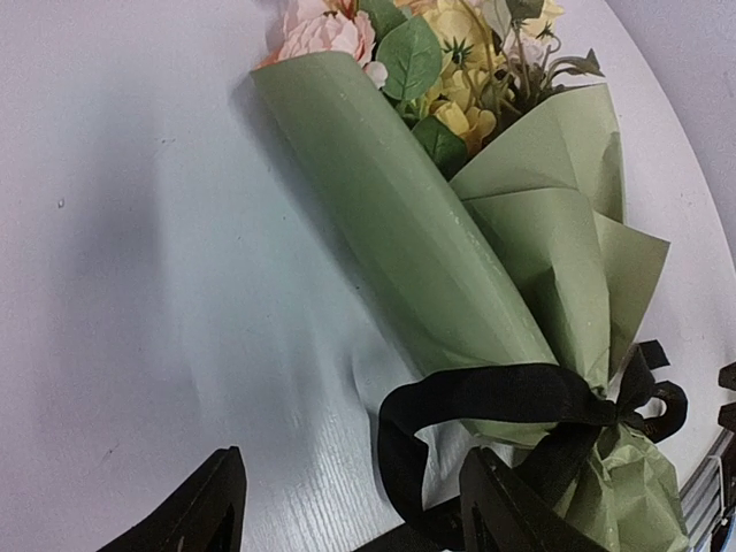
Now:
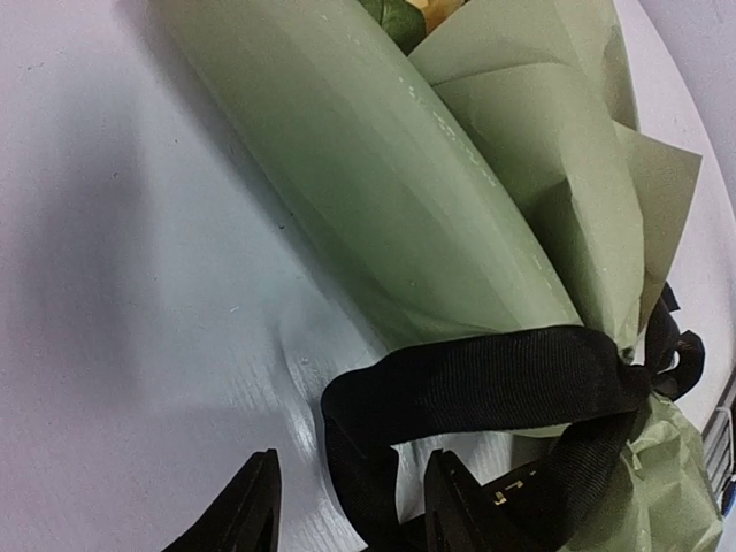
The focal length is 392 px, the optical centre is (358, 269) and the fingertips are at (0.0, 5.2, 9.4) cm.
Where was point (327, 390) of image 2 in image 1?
[384, 401]
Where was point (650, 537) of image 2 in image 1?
[617, 537]
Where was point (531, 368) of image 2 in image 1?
[520, 388]
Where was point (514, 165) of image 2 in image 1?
[519, 256]
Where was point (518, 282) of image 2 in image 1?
[511, 333]
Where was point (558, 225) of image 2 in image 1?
[545, 297]
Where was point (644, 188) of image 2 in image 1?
[621, 267]
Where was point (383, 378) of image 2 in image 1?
[422, 391]
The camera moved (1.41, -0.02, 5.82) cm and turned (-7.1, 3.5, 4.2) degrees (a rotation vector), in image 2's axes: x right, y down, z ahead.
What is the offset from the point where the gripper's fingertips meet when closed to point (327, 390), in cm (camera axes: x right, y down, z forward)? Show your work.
Match in image 1: (384, 401)
Lens distortion: too large to triangulate
Depth ≈ 11.0 cm
Right of the camera = (x - centre x) * depth / focal length = (327 - 358) * 11.0 / 392 = -0.9 cm
Down from the camera = (y - centre y) * depth / focal length = (390 - 269) * 11.0 / 392 = 3.4 cm
From the fingertips = (right, down, depth) - fingertips = (-0.9, 3.4, 11.0) - (0.0, 5.2, 9.4) = (-0.9, -1.8, 1.6) cm
Would the fingertips close on that exact spot? no
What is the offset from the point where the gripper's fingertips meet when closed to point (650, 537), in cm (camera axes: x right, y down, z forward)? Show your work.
Match in image 1: (617, 537)
Lens distortion: too large to triangulate
Depth ≈ 10.3 cm
Right of the camera ≈ 12.0 cm
Down from the camera ≈ 11.1 cm
From the fingertips = (right, down, depth) - fingertips = (12.0, 11.1, 10.3) - (0.0, 5.2, 9.4) = (12.0, 5.9, 0.9) cm
Would the fingertips close on that exact spot? no
